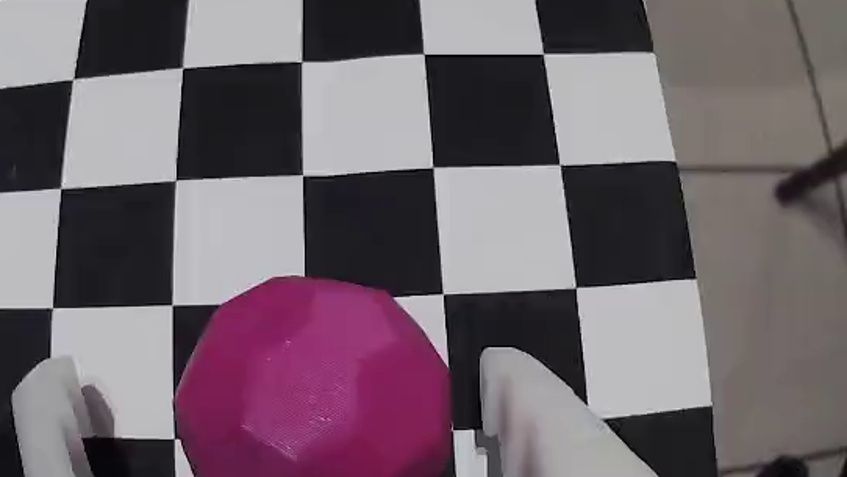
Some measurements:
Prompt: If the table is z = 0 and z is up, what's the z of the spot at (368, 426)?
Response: 2.9 centimetres

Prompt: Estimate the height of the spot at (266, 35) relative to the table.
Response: 0.0 centimetres

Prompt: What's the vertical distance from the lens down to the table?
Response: 12.4 centimetres

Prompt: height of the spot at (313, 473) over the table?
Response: 2.9 centimetres

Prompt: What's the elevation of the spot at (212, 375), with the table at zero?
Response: 2.5 centimetres

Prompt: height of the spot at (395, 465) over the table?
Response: 2.7 centimetres

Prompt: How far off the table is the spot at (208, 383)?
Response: 2.5 centimetres

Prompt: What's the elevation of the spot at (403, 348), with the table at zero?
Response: 2.8 centimetres

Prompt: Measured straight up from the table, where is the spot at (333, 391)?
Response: 3.0 centimetres

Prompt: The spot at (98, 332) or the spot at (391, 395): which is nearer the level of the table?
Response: the spot at (98, 332)

